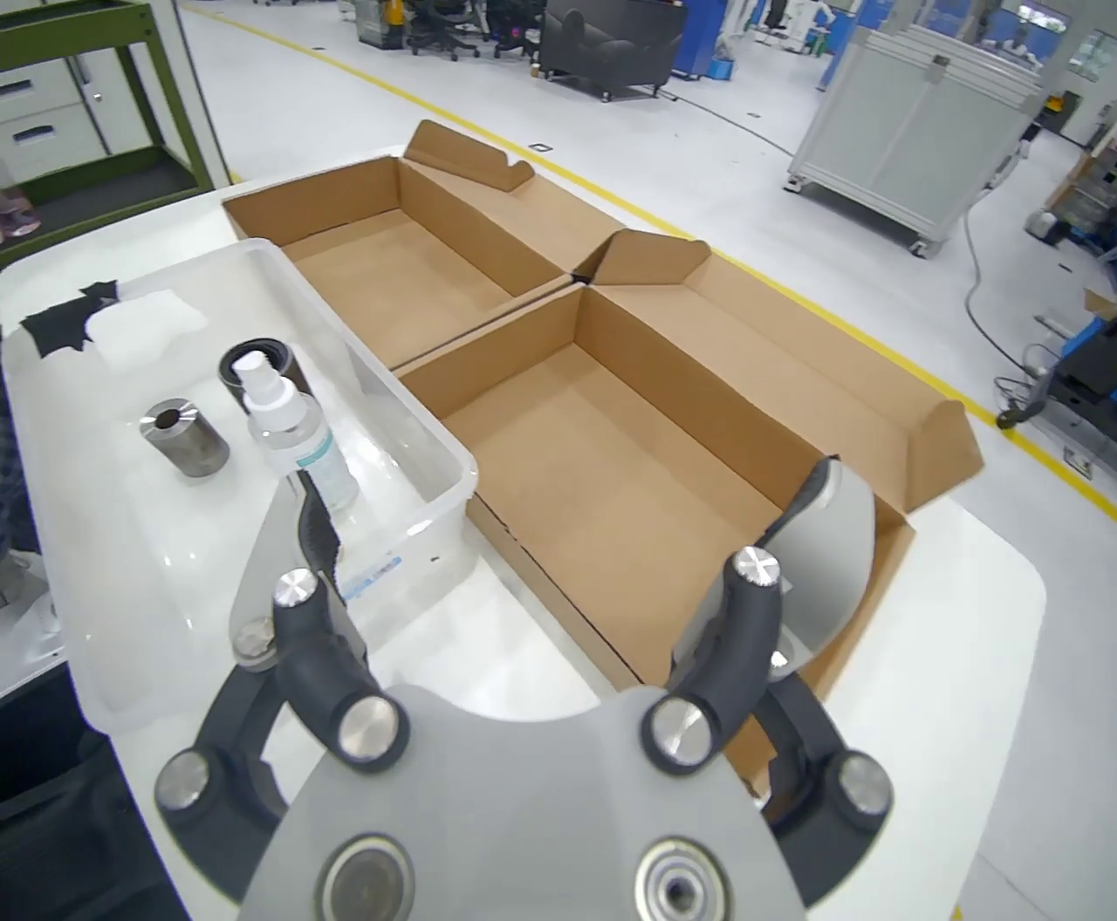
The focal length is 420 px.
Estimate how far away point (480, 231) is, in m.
0.47
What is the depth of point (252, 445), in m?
0.34
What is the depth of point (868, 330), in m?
1.65
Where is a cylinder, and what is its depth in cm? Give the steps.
Position in the image: (187, 434)
Endpoints: (153, 405), (218, 470)
Size in the image = √((218 - 153)² + (470 - 405)²) = 92 px
Actual size ≈ 6.4 cm
Distance = focal length × actual size / size in the image = 420 × 6.4 / 92 = 29.2 cm
